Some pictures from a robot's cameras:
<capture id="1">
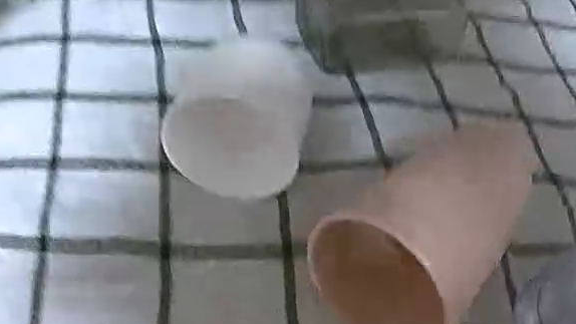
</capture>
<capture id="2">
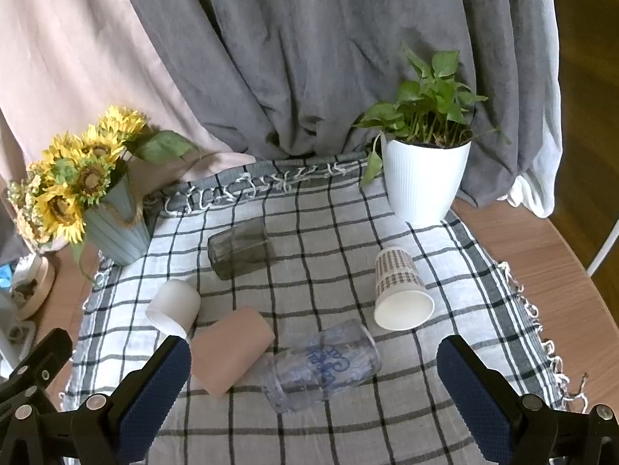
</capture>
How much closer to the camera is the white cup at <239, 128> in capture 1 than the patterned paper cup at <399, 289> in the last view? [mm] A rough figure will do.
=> 44 millimeters.
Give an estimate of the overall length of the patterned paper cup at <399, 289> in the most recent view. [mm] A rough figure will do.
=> 102 millimeters.
